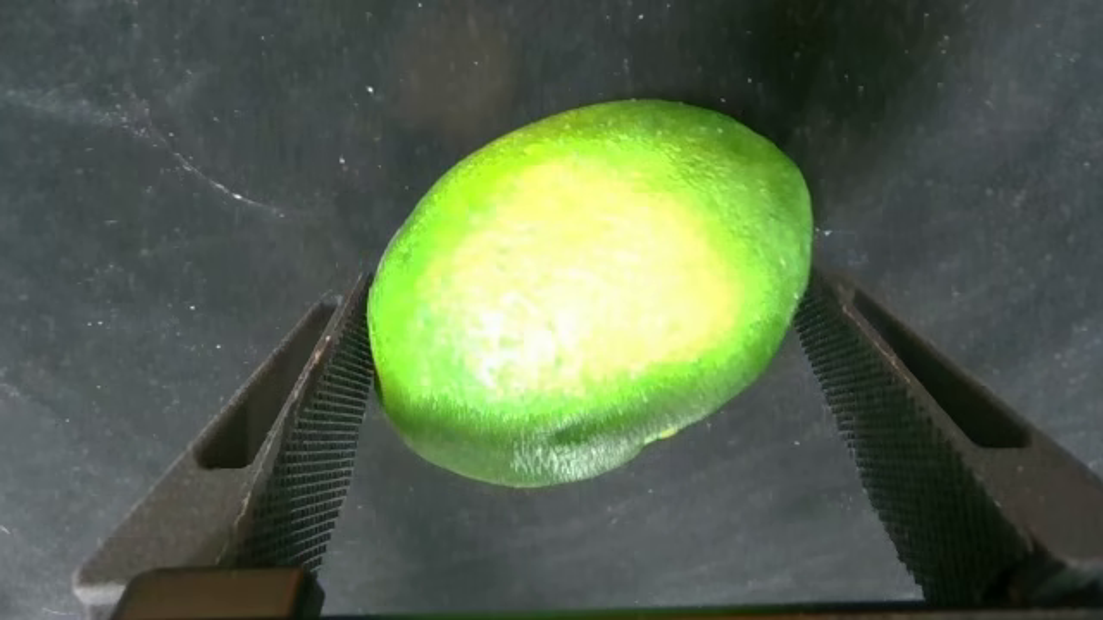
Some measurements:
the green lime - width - 2 inches
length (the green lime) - 3 inches
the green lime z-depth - 3 inches
